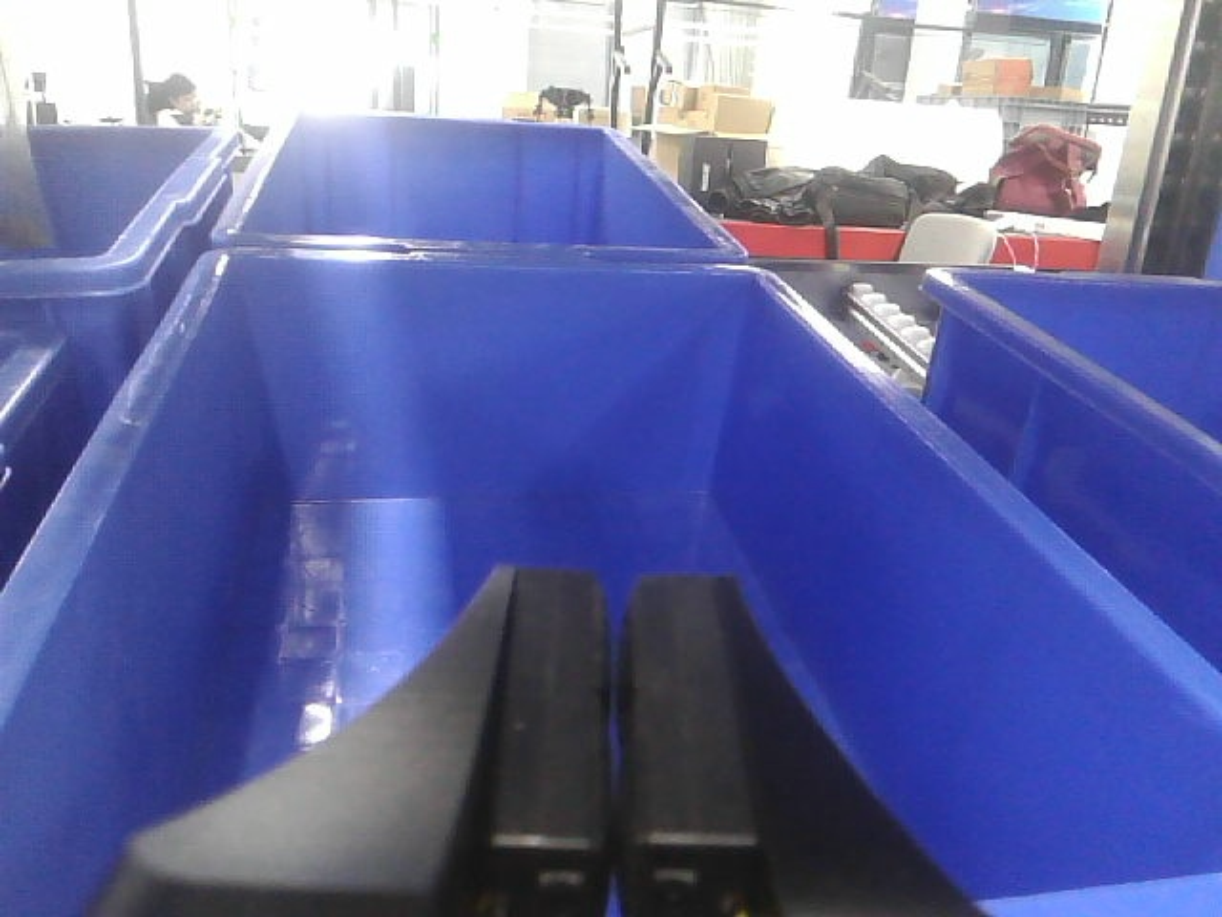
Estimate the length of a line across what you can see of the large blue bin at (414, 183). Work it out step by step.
Physical size ≈ 33.9 cm
Edge pixels: (247, 178), (684, 193)
Size in the image = √((684 - 247)² + (193 - 178)²) = 437 px
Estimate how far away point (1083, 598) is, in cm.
31.9
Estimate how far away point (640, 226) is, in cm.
84.0
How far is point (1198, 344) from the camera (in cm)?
70.1
